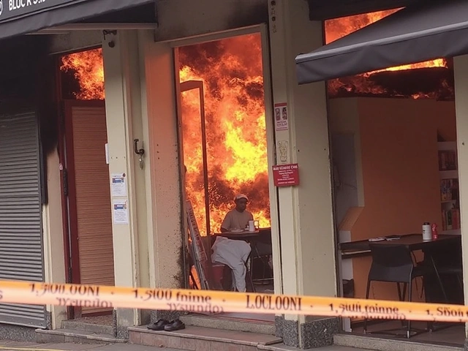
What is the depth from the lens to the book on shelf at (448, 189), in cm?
1089.8
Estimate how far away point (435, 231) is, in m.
9.523
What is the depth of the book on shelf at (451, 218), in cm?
1092.2
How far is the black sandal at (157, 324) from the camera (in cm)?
1006.2
